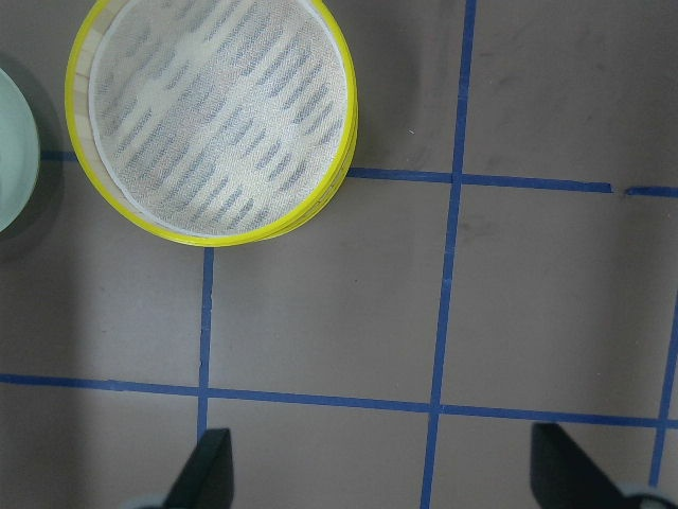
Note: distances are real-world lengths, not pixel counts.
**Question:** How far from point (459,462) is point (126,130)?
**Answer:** 45.7 cm

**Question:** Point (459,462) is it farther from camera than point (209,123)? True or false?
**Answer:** True

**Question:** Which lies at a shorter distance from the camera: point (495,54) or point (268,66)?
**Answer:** Point (268,66)

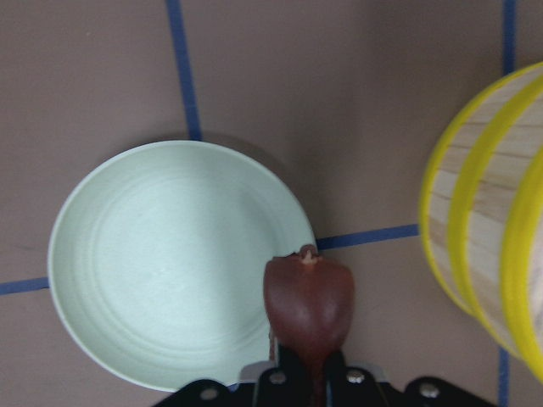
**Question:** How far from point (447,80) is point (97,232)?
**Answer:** 29.3 cm

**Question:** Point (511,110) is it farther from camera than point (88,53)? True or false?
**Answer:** False

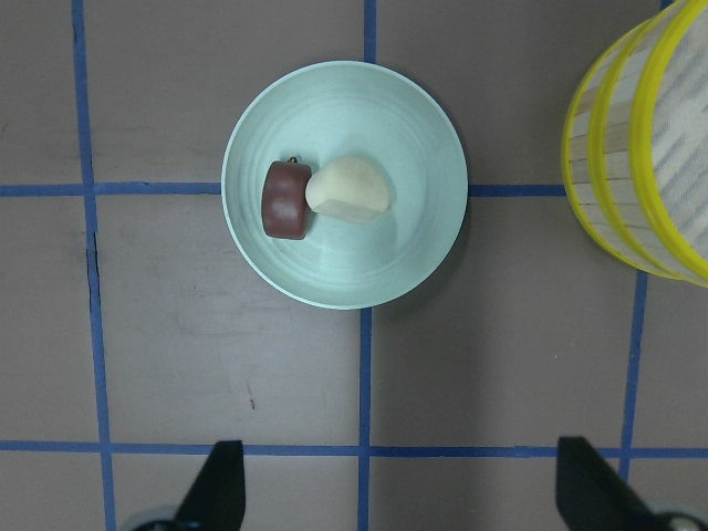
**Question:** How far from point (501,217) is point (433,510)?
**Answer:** 28.1 cm

